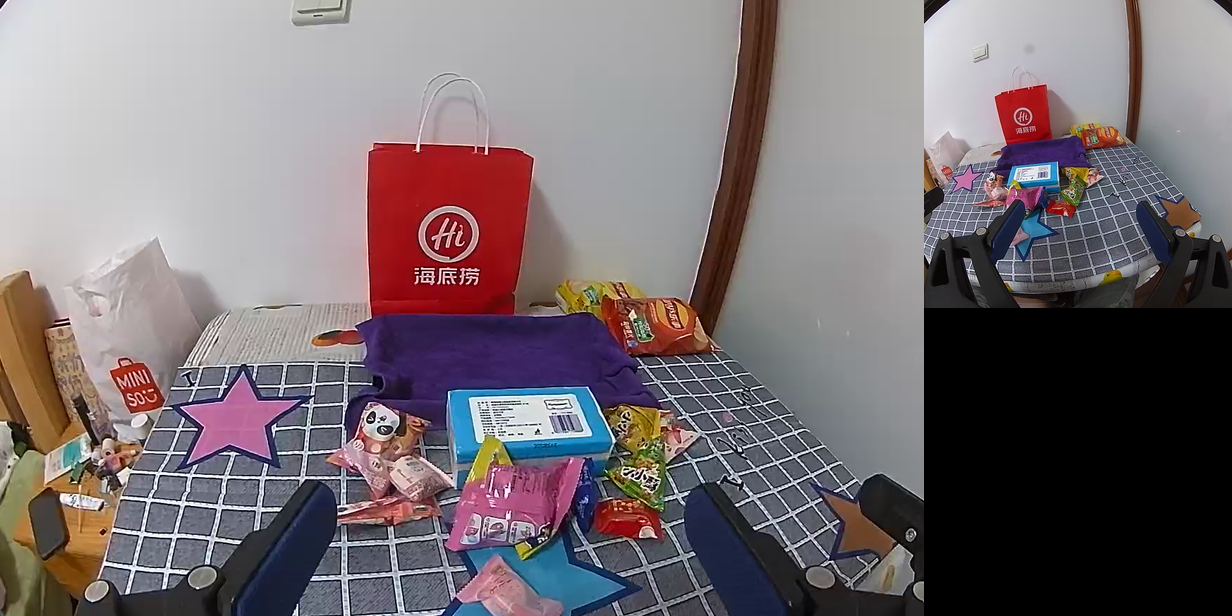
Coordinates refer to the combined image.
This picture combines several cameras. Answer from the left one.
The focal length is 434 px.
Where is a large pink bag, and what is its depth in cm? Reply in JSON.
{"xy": [515, 502], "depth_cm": 33.8}
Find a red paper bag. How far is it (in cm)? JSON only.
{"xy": [449, 234], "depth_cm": 58.2}
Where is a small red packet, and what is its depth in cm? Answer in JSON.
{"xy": [628, 518], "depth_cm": 36.8}
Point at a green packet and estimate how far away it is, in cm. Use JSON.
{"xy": [637, 474], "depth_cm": 40.9}
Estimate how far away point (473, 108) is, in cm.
59.8
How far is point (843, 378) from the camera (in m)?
0.59
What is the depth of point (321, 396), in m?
0.49
